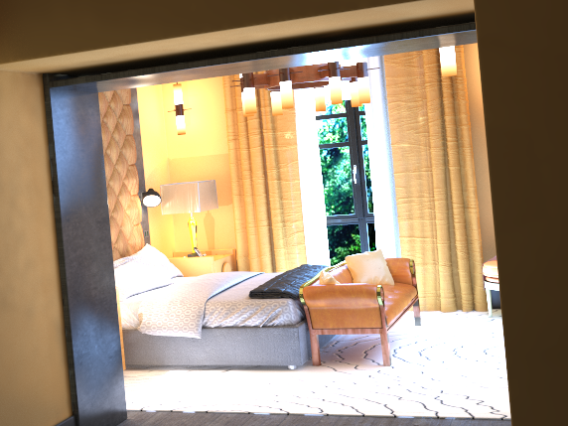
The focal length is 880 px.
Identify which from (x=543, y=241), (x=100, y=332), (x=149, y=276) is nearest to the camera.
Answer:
(x=543, y=241)

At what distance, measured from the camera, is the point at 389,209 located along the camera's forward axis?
862cm

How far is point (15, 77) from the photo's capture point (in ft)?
15.6

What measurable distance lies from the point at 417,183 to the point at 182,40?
468 centimetres

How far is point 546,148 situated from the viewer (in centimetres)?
371

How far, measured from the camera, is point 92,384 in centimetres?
529

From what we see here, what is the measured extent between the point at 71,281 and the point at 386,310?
102 inches

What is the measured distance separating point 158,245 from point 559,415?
5862 millimetres

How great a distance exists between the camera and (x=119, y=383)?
5605 mm

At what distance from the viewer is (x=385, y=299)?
7.12 meters

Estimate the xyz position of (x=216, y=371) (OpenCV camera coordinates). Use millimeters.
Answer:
(-513, 1207, 6749)

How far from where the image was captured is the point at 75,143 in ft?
17.2

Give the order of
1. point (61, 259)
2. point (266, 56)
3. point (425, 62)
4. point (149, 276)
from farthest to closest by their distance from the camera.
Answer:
1. point (425, 62)
2. point (149, 276)
3. point (61, 259)
4. point (266, 56)

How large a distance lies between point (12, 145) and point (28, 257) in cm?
63

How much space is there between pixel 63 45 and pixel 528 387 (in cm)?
269

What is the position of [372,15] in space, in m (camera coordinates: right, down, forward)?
(0.41, -0.91, 4.08)

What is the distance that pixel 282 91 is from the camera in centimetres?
650

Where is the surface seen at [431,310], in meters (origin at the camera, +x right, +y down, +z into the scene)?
(1.39, 0.92, 8.59)

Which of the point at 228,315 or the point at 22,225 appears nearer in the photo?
the point at 22,225

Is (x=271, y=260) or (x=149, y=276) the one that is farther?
(x=271, y=260)

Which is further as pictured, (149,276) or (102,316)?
(149,276)

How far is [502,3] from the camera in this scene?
3.70 m

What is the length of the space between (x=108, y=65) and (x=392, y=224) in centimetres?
434
